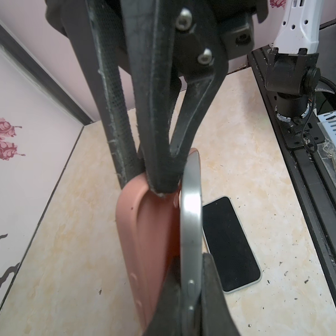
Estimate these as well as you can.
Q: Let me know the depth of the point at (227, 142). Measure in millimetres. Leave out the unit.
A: 460
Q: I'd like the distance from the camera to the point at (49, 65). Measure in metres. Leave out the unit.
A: 0.735
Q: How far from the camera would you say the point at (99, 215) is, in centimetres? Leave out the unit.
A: 53.1
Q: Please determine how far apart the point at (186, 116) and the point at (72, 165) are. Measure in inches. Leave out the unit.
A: 28.6
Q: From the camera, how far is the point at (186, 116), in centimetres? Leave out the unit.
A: 9.3
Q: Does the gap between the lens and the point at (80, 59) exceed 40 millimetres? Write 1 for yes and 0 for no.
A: 1
